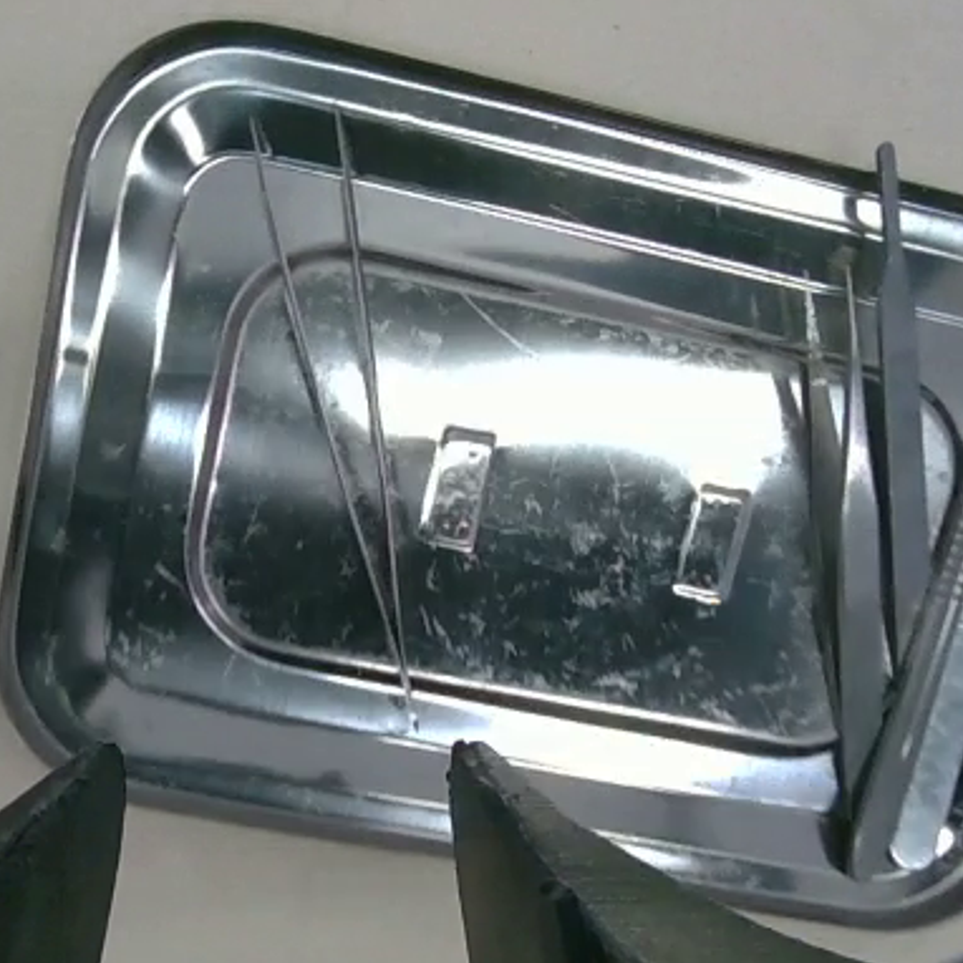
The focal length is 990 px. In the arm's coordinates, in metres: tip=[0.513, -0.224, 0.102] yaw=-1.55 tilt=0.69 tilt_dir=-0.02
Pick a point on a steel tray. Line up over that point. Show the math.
Steel tray: pixel (606, 296)
Where the gripper would land: (291, 649)
Offset right in the image ≈ 0.069 m
Offset up in the image ≈ 0.078 m
Image right, in the arm's axes = (cos(yaw), sin(yaw)) = (cos(-1.55), sin(-1.55)) = (0.021, -1.000)
Image up, in the arm's axes = (-sin(yaw), cos(yaw)) = (1.000, 0.021)
Move = offset right · image right + offset up · image up = 0.069 · (0.021, -1.000) + 0.078 · (1.000, 0.021) = (0.079, -0.067) m
New position = tip + move = (0.513, -0.224) + (0.079, -0.067) = (0.592, -0.291) m
Distance to move = √(0.079² + (-0.067)²) = 0.104 m
Lined up already (within 0.02 m)? 0.104 ≥ 0.02, so no
